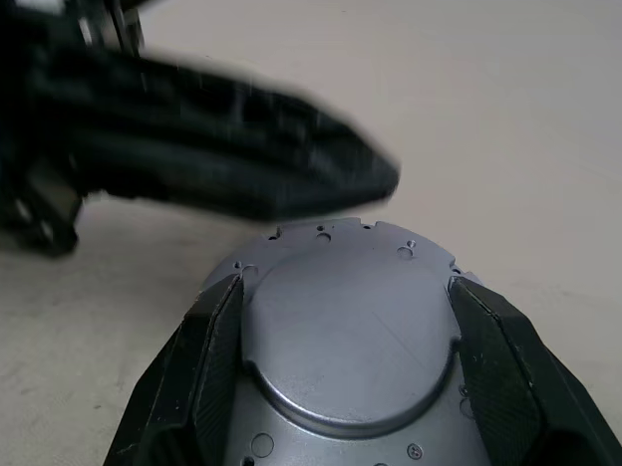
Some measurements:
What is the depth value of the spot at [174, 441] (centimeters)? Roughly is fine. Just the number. 6
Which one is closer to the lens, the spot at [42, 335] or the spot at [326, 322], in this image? spot at [326, 322]
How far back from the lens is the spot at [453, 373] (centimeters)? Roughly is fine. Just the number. 9
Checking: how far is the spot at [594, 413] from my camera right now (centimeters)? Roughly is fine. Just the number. 6
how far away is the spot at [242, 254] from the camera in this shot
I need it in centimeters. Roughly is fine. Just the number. 11
